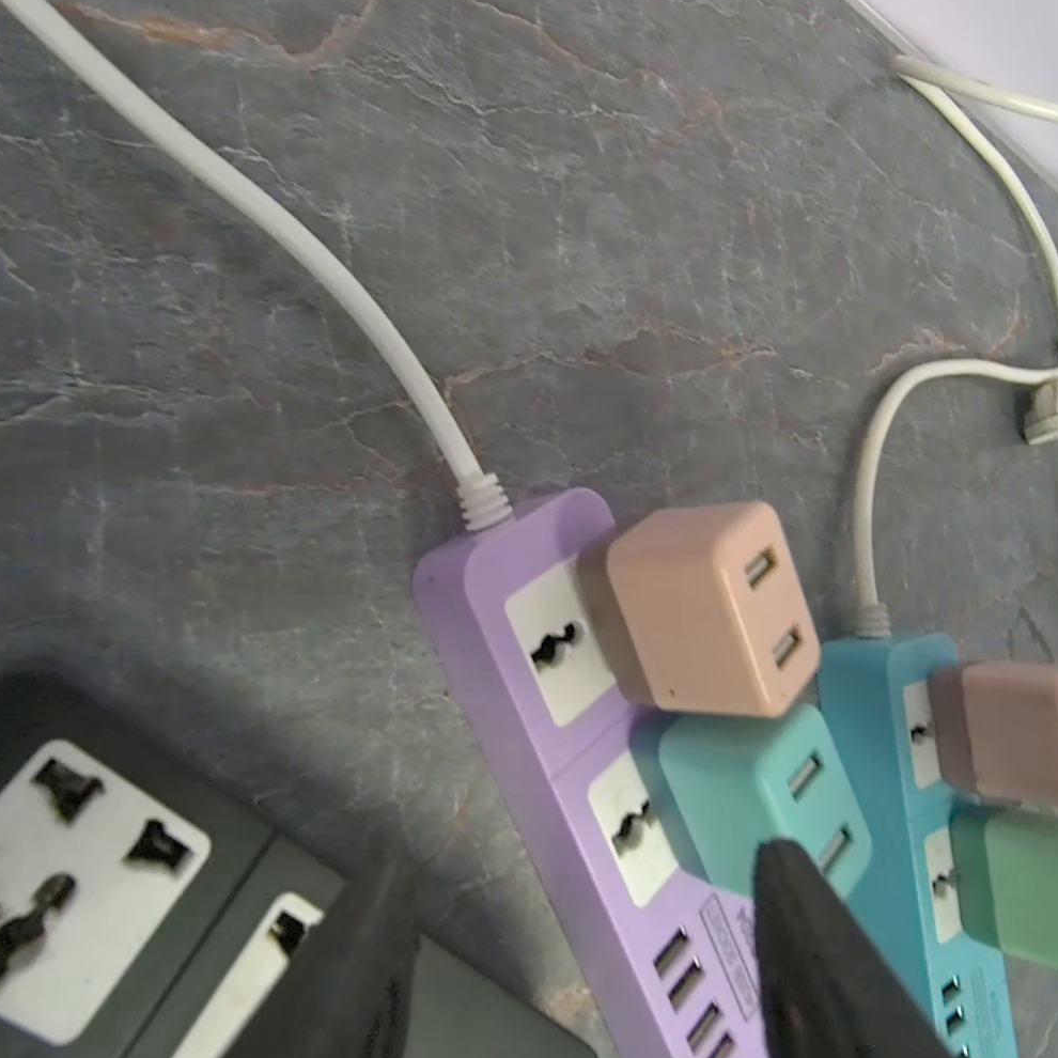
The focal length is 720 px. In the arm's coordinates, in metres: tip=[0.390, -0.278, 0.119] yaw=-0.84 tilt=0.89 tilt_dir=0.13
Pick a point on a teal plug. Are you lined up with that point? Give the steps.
Teal plug: at (747, 780)
Going straight down, the gripper lands at: (322, 788)
Error right in the image: about 0.068 m
Error up in the image: about 0.004 m
Image right, in the arm's axes = (cos(yaw), sin(yaw)) = (cos(-0.84), sin(-0.84)) = (0.667, -0.745)
Image up, in the arm's axes = (-sin(yaw), cos(yaw)) = (0.745, 0.667)
Move = error right * image right + error up * image up = 0.068 * (0.667, -0.745) + 0.004 * (0.745, 0.667) = (0.048, -0.048) m
Goal = tip + move = (0.390, -0.278) + (0.048, -0.048) = (0.438, -0.326) m
Length of the move = sqrt(0.048^2 + (-0.048)^2) = 0.068 m
Lined up (within 0.02 m)? 0.068 >= 0.02, so no
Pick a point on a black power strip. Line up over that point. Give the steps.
Black power strip: at (49, 909)
Going straight down, the gripper lands at: (322, 788)
Error right in the image: about -0.053 m
Error up in the image: about -0.010 m
Image right, in the arm's axes = (cos(yaw), sin(yaw)) = (cos(-0.84), sin(-0.84)) = (0.667, -0.745)
Image up, in the arm's axes = (-sin(yaw), cos(yaw)) = (0.745, 0.667)
Move = error right * image right + error up * image up = -0.053 * (0.667, -0.745) + (-0.010) * (0.745, 0.667) = (-0.043, 0.033) m
Goal = tip + move = (0.390, -0.278) + (-0.043, 0.033) = (0.347, -0.245) m
Length of the move = sqrt((-0.043)^2 + 0.033^2) = 0.054 m
Lined up to begin with (within 0.02 m)? 0.054 >= 0.02, so no
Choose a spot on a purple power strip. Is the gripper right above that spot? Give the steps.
Purple power strip: at (669, 963)
Going straight down, the gripper lands at: (322, 788)
Error right in the image: about 0.084 m
Error up in the image: about -0.044 m
Image right, in the arm's axes = (cos(yaw), sin(yaw)) = (cos(-0.84), sin(-0.84)) = (0.667, -0.745)
Image up, in the arm's axes = (-sin(yaw), cos(yaw)) = (0.745, 0.667)
Move = error right * image right + error up * image up = 0.084 * (0.667, -0.745) + (-0.044) * (0.745, 0.667) = (0.023, -0.092) m
Goal = tip + move = (0.390, -0.278) + (0.023, -0.092) = (0.413, -0.370) m
Length of the move = sqrt(0.023^2 + (-0.092)^2) = 0.095 m
Lined up (within 0.02 m)? 0.095 >= 0.02, so no
